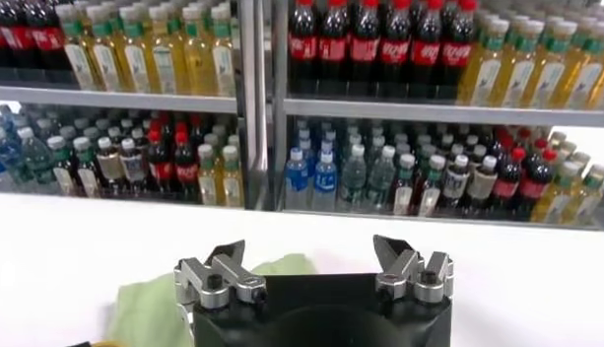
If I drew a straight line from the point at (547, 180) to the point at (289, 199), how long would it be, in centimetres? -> 69.4
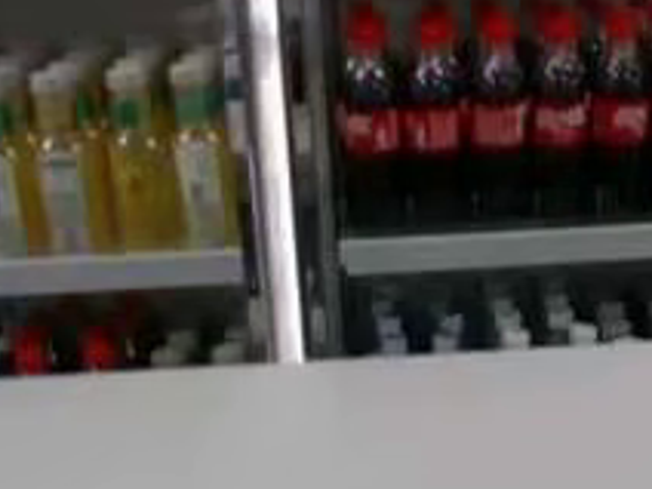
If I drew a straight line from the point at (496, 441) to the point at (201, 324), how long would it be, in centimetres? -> 91.1
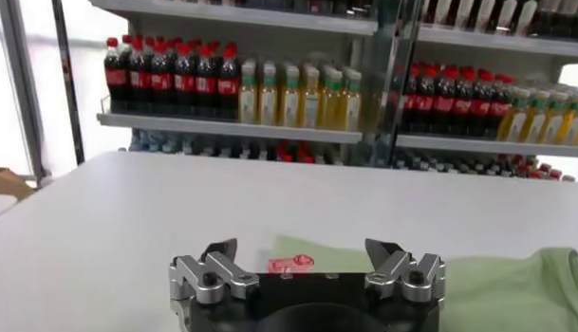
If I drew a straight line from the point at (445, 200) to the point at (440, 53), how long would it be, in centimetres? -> 112.7
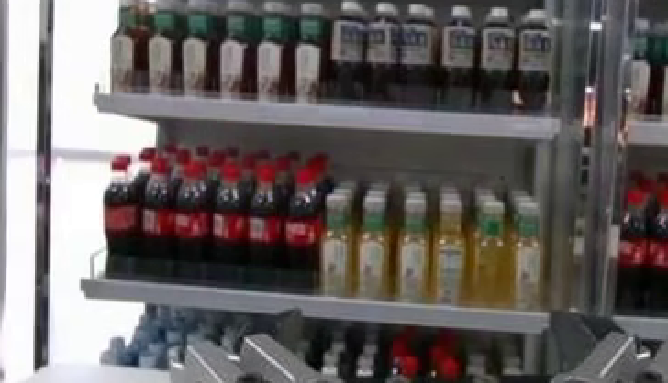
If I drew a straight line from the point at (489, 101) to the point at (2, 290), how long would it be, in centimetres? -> 172.7
